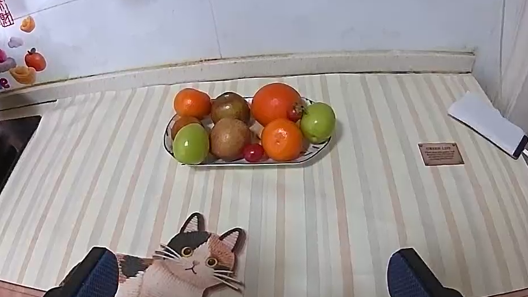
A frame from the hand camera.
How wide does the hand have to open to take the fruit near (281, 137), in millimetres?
61 millimetres
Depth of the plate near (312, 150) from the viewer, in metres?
0.548 metres
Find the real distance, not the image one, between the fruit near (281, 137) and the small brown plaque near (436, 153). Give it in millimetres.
267 millimetres
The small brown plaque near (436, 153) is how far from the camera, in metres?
0.533 metres
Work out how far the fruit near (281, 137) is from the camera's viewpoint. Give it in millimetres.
513 millimetres
